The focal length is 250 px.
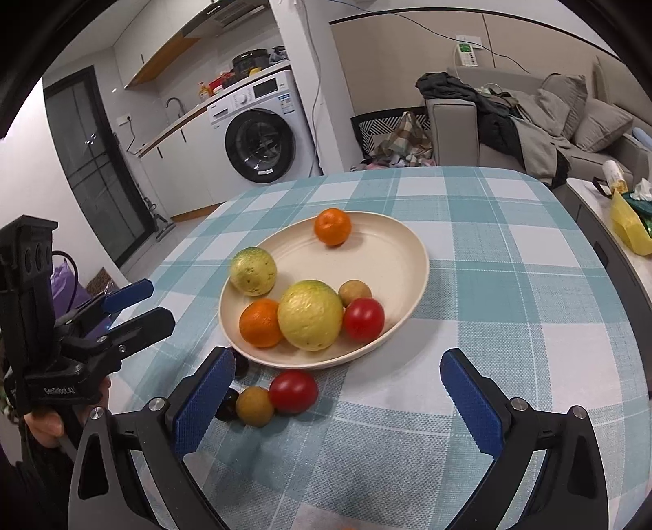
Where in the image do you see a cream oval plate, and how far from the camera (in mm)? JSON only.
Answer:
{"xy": [383, 261], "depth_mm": 253}

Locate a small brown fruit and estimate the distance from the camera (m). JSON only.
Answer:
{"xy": [355, 292], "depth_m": 0.198}

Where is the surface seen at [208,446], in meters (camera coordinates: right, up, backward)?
(-0.104, -0.132, -0.148)

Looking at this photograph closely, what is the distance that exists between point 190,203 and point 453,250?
7.902 ft

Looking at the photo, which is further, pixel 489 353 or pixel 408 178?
pixel 408 178

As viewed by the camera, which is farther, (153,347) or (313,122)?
(313,122)

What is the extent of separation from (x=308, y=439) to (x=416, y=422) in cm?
7.2

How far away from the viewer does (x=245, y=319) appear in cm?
19.1

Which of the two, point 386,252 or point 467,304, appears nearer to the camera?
point 467,304

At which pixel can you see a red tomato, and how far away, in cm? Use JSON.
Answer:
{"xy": [364, 318], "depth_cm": 17.2}

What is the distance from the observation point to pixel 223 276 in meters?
0.317

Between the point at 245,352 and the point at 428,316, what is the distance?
14.9cm

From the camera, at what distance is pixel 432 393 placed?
14.9cm

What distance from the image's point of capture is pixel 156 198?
2.025 metres

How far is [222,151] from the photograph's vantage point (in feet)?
4.814

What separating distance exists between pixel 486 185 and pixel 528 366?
314mm

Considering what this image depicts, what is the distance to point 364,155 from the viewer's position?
1.755 metres

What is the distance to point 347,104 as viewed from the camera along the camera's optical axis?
1.436 meters

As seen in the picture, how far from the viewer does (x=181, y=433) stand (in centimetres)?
5.6

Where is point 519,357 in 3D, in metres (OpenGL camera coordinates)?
(0.135, -0.056, -0.144)
